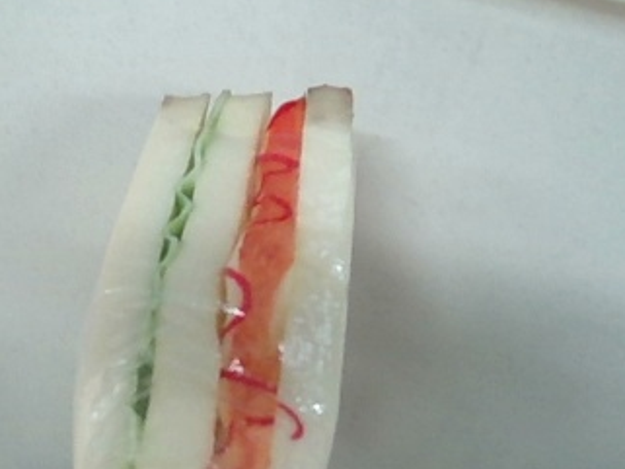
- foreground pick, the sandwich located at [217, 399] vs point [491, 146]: sandwich located at [217, 399]
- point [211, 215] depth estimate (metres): 0.159
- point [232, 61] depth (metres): 0.227
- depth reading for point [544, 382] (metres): 0.242
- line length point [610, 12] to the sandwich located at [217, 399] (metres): 0.163
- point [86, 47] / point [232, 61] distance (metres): 0.043
